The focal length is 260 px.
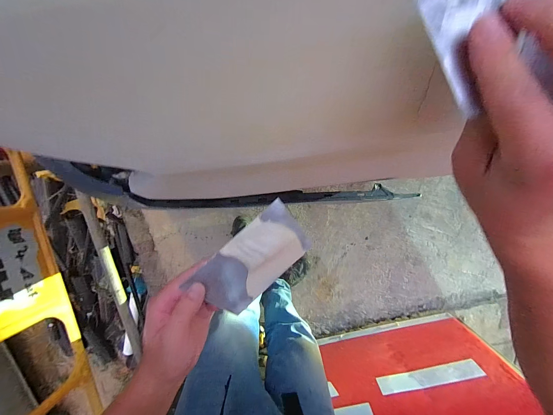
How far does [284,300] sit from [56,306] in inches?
29.71

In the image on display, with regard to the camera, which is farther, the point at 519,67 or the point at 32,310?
the point at 32,310

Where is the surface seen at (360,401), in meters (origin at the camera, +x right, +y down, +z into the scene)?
(0.293, 0.676, 0.912)

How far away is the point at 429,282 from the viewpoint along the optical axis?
131.5 centimetres

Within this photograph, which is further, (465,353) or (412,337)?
(412,337)

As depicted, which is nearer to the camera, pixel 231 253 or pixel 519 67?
pixel 519 67

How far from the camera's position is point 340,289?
133.5cm

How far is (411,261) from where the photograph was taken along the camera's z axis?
1.301 m

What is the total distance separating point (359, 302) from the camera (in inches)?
52.88

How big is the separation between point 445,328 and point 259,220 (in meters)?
1.244

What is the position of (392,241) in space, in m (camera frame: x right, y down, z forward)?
(0.571, 0.169, 1.285)

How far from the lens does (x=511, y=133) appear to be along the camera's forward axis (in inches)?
5.64

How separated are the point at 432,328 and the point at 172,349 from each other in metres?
1.257

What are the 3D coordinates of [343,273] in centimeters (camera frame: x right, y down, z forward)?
(33.7, 33.5, 131.9)

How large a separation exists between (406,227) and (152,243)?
1.269 metres

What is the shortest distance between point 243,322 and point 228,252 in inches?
23.55

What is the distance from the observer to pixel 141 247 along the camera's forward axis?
1.322 metres

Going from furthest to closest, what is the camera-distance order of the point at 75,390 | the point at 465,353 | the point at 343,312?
the point at 343,312
the point at 465,353
the point at 75,390

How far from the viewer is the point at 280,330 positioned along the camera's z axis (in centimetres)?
86.2

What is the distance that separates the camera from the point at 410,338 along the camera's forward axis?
113.9cm

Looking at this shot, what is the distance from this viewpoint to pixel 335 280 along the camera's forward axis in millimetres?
1326

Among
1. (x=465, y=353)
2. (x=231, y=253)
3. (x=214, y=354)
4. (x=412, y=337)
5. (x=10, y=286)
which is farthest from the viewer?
(x=412, y=337)

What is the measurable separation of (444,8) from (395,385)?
1140 millimetres
